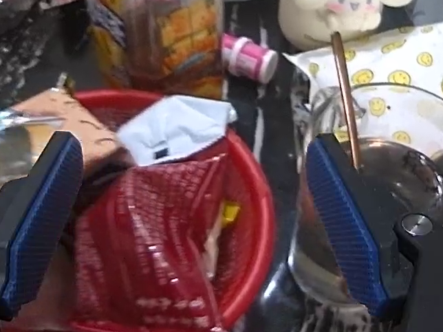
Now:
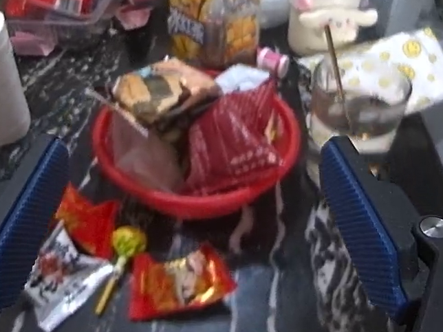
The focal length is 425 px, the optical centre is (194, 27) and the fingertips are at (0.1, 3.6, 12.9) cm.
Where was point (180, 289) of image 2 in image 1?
out of view
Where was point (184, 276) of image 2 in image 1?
out of view
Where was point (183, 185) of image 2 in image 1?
[72, 307]
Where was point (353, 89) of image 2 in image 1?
[376, 128]
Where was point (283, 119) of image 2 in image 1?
[250, 191]
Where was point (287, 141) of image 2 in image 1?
[251, 241]
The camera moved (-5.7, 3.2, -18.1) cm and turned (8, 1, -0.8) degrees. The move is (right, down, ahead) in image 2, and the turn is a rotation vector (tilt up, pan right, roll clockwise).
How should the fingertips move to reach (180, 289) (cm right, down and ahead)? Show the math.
Match in image 1: out of view, so can't triangulate
Depth ≈ 25.5 cm
Right of the camera ≈ -1.0 cm
Down from the camera ≈ 18.2 cm
Offset = (right, down, depth) − fingertips = (-1.0, 18.2, 25.5) − (0.1, 3.6, 12.9) = (-1.1, 14.6, 12.6) cm
Between the fingers? no
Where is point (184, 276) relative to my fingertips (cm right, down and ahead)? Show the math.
Match in image 1: out of view, so can't triangulate
Depth ≈ 26.1 cm
Right of the camera ≈ -0.7 cm
Down from the camera ≈ 17.5 cm
Offset = (right, down, depth) − fingertips = (-0.7, 17.5, 26.1) − (0.1, 3.6, 12.9) = (-0.8, 13.9, 13.2) cm
Between the fingers? no
